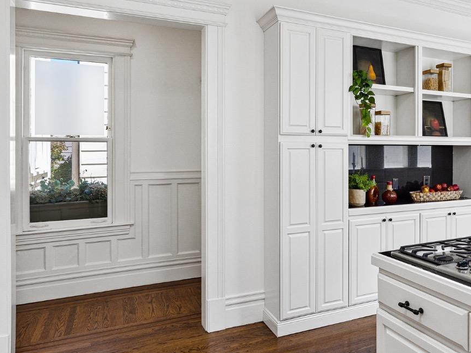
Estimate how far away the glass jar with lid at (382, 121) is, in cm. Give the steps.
Opposite edges: (382, 110), (382, 135)
True span: about 22.0 cm
Span in pixels = 135 - 110 = 25 px
Focal length: about 420 px
Depth = focal length * true span / span in pixels = 420 * 22.0 / 25 = 369.6 cm
